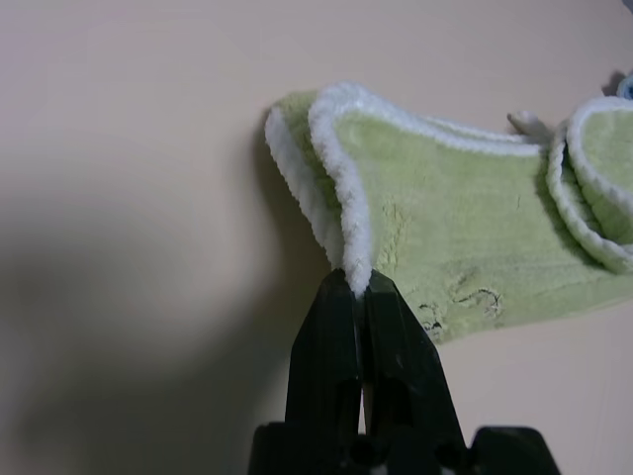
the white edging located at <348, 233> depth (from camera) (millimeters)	117
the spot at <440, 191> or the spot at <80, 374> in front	spot at <80, 374>
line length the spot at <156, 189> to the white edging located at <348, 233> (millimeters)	81
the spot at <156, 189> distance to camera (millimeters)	151
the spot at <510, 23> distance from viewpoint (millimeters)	368
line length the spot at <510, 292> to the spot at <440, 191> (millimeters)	60
